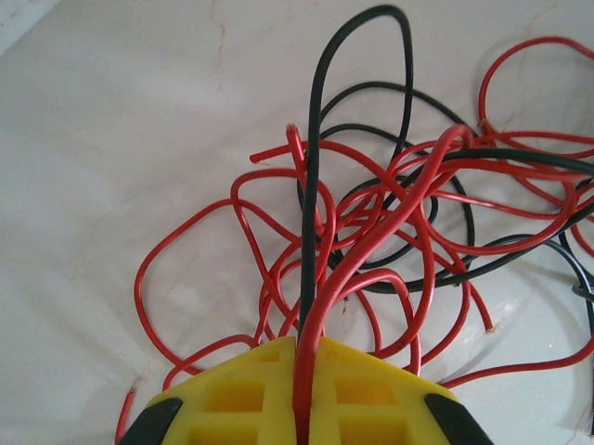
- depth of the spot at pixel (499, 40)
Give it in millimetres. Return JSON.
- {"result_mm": 194}
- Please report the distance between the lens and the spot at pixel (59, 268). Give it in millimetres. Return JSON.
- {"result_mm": 173}
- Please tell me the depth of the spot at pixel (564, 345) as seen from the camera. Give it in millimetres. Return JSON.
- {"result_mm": 183}
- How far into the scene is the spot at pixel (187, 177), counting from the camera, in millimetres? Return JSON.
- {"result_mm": 179}
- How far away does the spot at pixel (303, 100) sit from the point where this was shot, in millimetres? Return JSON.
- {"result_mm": 185}
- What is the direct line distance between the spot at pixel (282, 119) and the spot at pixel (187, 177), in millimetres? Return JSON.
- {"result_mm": 55}
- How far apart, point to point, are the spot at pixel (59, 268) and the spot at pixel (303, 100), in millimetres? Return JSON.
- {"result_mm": 144}
